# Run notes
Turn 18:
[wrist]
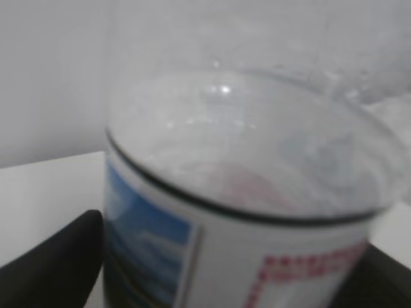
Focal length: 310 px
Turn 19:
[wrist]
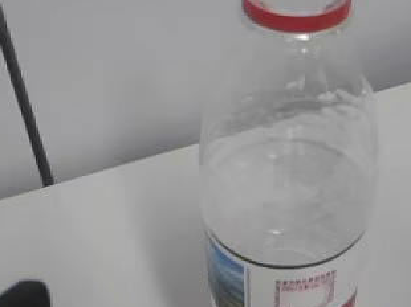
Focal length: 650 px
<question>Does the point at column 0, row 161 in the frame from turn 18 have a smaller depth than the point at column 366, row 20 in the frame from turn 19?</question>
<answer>yes</answer>
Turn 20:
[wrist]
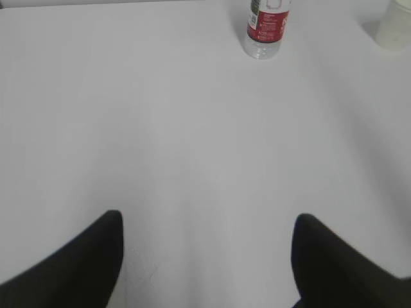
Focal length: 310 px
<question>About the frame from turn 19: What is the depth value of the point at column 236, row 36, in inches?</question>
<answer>17.4 inches</answer>
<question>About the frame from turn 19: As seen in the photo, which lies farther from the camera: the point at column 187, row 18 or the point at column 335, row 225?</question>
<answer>the point at column 187, row 18</answer>
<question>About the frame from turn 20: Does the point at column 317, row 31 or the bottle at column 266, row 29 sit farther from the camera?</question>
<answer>the point at column 317, row 31</answer>
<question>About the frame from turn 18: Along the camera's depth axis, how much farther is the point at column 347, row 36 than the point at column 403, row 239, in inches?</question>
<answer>7.4 inches</answer>
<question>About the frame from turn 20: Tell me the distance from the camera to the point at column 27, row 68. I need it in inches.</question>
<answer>20.2 inches</answer>
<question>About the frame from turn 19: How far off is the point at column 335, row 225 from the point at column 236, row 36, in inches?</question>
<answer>9.9 inches</answer>
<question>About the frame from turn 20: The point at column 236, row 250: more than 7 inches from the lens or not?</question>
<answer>yes</answer>
